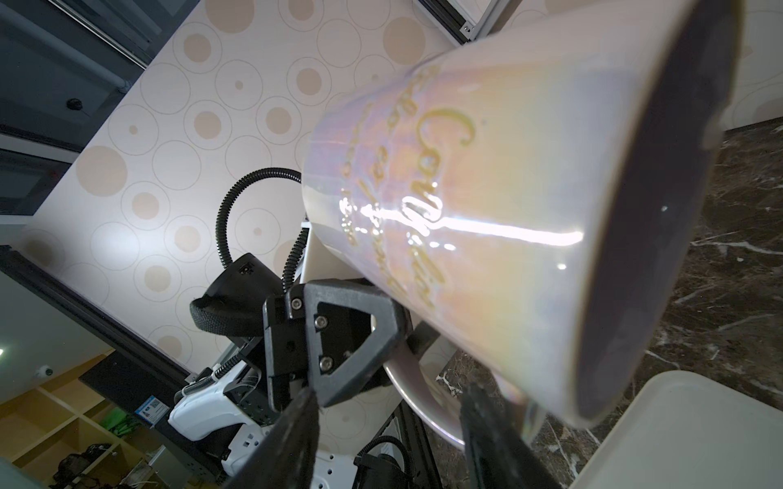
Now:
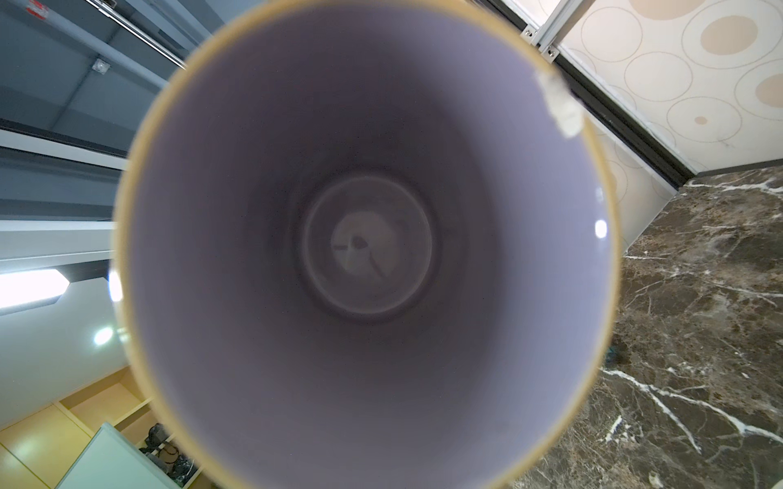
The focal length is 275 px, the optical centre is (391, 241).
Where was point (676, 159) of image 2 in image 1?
hidden
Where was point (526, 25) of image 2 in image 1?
[465, 21]
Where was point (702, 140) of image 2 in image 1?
hidden
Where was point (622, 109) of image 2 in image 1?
hidden
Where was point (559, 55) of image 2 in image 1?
hidden
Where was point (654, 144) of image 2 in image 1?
hidden
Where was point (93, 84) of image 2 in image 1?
out of view
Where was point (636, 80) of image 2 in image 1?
hidden
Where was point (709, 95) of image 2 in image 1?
hidden
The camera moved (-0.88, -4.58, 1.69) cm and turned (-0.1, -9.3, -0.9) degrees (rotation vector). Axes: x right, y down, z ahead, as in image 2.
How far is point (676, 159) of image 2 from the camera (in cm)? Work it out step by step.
Same point in image 1: hidden, so can't triangulate
Depth by eye: about 59.3 cm
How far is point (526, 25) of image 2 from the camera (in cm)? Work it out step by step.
Same point in image 1: (465, 21)
Lens distortion: small, but non-square pixels can throw off triangulation
Depth by eye: about 58.2 cm
